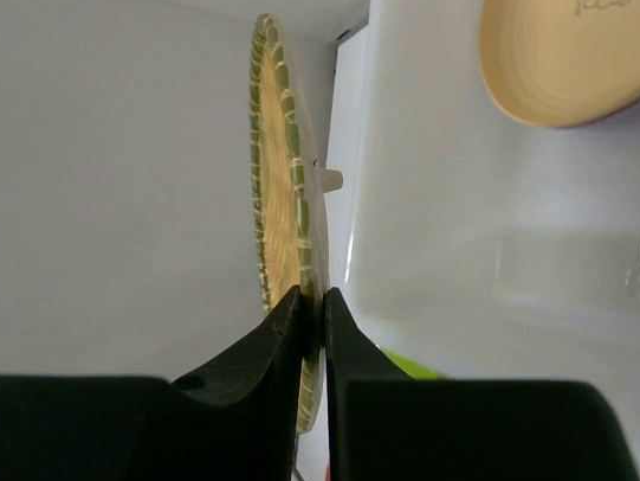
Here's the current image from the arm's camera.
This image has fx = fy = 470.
Q: Estimate the distance from the camera to the orange plate at <571, 39>. A rough figure will do. Write numbers in words.
A: thirty-one centimetres
Q: Estimate the distance from the camera to point <382, 473>. A rough figure will do. Write numbers in words.
A: three centimetres
Q: Estimate the distance from the camera to point <458, 212>. A rough figure will do. Write numbers in words.
A: thirty-seven centimetres
Q: Estimate the distance from the camera to point <489, 49>. A rough figure will do. Write numbers in words.
A: thirty-six centimetres
Q: Estimate the distance from the camera to point <170, 102>. A rough figure will do. Write numbers in words.
A: seventy-three centimetres
Q: Estimate the distance from the camera to point <65, 56>. A rough figure will do. Write numbers in words.
A: sixty-seven centimetres
